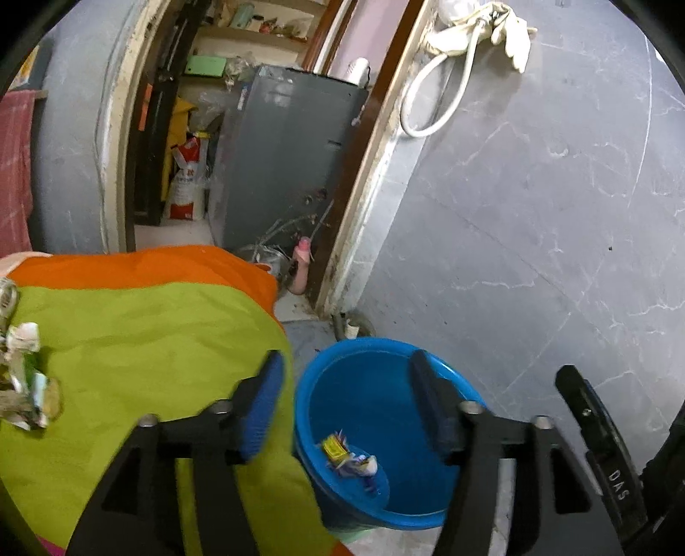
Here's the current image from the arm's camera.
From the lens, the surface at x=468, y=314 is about sixty-two centimetres away.
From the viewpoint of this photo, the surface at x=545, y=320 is forty-four centimetres away.
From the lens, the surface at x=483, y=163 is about fifty-four centimetres away.
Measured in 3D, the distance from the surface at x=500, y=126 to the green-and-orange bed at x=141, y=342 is seventy-seven centimetres.
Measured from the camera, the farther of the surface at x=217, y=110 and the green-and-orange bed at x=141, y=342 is the surface at x=217, y=110.
